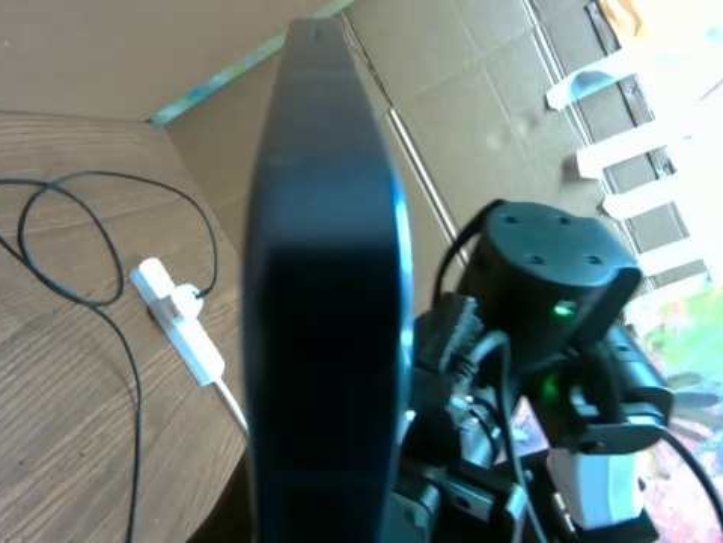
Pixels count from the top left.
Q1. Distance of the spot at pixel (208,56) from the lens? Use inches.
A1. 33.1 inches

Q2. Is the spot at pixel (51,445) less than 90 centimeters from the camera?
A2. yes

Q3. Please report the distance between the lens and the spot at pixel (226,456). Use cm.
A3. 69.9 centimeters

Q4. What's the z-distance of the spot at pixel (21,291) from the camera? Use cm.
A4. 49.5 centimeters

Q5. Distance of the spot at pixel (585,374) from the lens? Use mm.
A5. 261 millimeters

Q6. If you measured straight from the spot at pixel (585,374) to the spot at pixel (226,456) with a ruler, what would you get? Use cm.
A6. 58.0 centimeters

